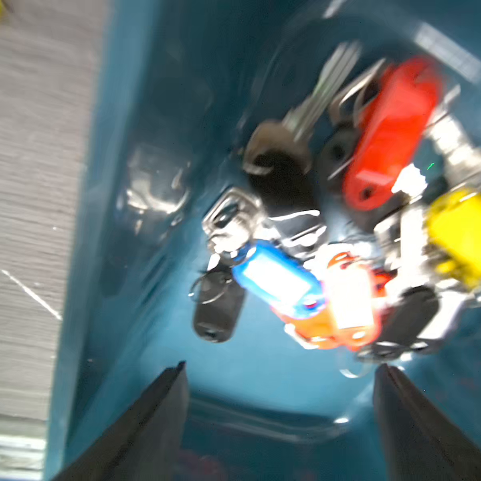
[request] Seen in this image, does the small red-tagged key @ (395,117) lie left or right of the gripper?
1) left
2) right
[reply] 2
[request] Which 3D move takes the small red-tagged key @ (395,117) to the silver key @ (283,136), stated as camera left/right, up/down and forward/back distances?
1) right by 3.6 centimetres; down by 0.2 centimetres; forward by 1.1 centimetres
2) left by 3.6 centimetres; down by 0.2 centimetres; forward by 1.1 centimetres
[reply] 2
